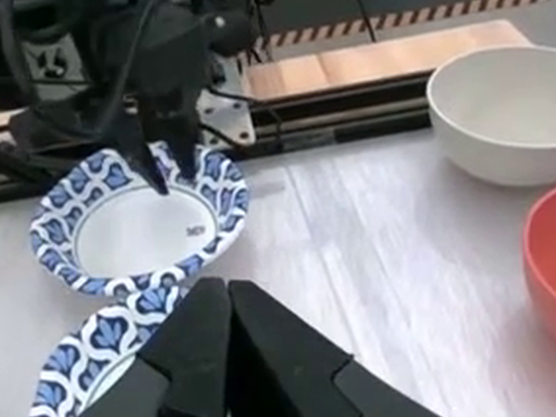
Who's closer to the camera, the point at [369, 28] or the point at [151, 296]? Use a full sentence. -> Measured from the camera, the closer of the point at [369, 28] and the point at [151, 296] is the point at [151, 296].
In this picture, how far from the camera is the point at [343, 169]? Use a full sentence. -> Judging by eye, the point at [343, 169] is 0.620 meters from the camera.
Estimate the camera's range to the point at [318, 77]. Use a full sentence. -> The point at [318, 77] has a depth from the camera of 0.722 meters.
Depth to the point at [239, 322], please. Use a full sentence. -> Looking through the camera, the point at [239, 322] is about 0.086 meters away.
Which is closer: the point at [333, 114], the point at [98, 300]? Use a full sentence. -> Comparing the point at [333, 114] with the point at [98, 300], the nearer to the camera is the point at [98, 300].
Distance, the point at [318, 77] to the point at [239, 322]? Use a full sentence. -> In the real scene, the point at [318, 77] and the point at [239, 322] are separated by 0.658 meters, point to point.
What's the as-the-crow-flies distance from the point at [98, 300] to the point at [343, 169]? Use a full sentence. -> As the crow flies, the point at [98, 300] to the point at [343, 169] is 0.261 meters.
